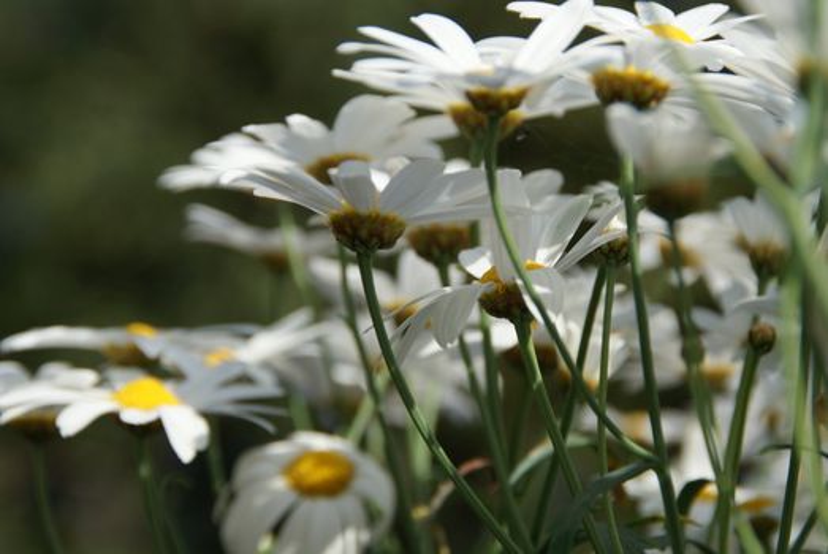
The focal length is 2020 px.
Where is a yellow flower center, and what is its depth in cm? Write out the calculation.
Position in the image: (629, 86)
Opposite edges: (592, 81), (668, 92)
Apparent size = √((668 − 592)² + (92 − 81)²) = 77 px
Actual size ≈ 1.3 cm
Depth = focal length × actual size / apparent size = 2020 × 1.3 / 77 = 34.1 cm
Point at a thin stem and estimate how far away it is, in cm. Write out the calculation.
Position in the image: (535, 295)
Opposite edges: (488, 124), (637, 456)
Apparent size = √((637 − 488)² + (456 − 124)²) = 364 px
Actual size ≈ 5.8 cm
Depth = focal length × actual size / apparent size = 2020 × 5.8 / 364 = 32.2 cm
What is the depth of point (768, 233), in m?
0.404
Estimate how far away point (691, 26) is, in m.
0.372
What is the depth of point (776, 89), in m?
0.330
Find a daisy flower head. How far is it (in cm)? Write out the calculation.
Position in the image: (315, 143)
Opposite edges: (160, 178), (448, 121)
Apparent size = √((448 − 160)² + (178 − 121)²) = 294 px
Actual size ≈ 6.1 cm
Depth = focal length × actual size / apparent size = 2020 × 6.1 / 294 = 41.9 cm
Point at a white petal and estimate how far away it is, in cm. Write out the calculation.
Position in the image: (450, 40)
Opposite edges: (423, 15), (478, 67)
Apparent size = √((478 − 423)² + (67 − 15)²) = 76 px
Actual size ≈ 1.3 cm
Depth = focal length × actual size / apparent size = 2020 × 1.3 / 76 = 34.6 cm
